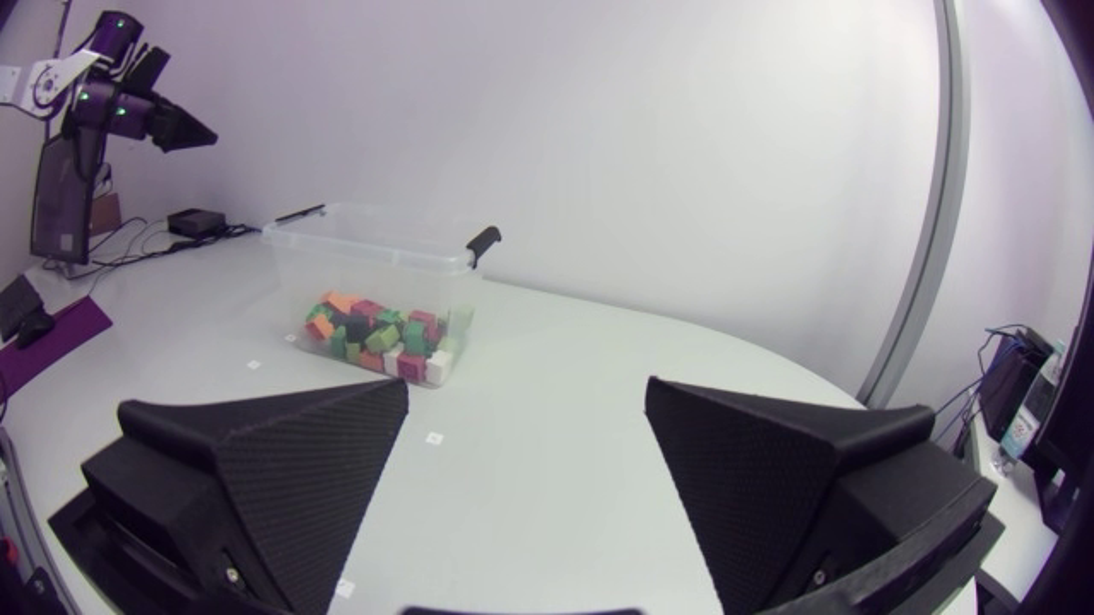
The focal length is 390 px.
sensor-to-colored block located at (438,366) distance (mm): 443
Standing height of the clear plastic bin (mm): 180
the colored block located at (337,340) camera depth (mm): 456
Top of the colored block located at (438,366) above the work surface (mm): 51
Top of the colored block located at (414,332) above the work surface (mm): 88
